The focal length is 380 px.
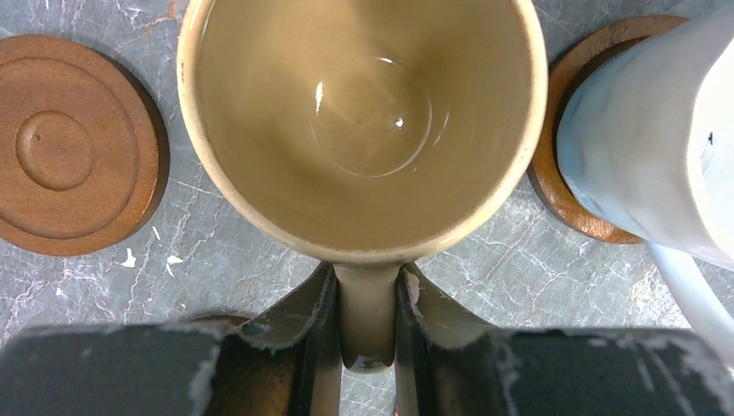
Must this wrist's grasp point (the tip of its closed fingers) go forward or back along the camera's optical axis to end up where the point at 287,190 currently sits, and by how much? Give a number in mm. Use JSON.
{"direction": "back", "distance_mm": 38}

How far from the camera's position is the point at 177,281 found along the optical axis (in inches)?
8.16

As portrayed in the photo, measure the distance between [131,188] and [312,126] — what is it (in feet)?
0.382

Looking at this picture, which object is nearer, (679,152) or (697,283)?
(679,152)

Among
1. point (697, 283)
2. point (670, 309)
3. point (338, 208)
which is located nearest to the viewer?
point (338, 208)

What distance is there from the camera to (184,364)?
0.032m

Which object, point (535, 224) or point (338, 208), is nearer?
point (338, 208)

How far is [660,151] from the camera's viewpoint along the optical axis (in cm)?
10.8

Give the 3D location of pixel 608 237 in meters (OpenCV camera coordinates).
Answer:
(0.121, 0.014, 0.190)

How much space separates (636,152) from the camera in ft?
0.387

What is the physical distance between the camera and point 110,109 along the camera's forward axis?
0.606 ft

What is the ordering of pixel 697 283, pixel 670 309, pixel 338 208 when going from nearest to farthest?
pixel 338 208, pixel 697 283, pixel 670 309

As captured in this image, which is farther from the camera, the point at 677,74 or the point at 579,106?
the point at 579,106

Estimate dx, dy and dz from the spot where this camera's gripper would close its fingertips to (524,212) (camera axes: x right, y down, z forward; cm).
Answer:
(8.3, -1.7, 5.0)

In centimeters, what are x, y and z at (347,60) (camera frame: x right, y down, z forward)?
(-0.9, -5.3, 13.4)

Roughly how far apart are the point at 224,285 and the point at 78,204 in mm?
85

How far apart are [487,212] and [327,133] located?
0.075 metres

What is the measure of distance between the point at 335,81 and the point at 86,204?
153mm

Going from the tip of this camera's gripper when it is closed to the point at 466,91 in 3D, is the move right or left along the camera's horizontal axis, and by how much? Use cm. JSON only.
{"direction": "right", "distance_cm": 3.1}

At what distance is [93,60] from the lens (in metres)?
0.180

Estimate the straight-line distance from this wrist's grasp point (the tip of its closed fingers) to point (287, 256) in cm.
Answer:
7.1

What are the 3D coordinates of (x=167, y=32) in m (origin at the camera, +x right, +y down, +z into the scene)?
(-0.104, -0.089, 0.187)

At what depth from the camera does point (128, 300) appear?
0.687ft

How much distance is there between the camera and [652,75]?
0.117 metres

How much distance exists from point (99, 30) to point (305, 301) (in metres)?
0.190

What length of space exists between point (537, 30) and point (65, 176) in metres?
0.227

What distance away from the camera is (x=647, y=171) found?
4.51 inches
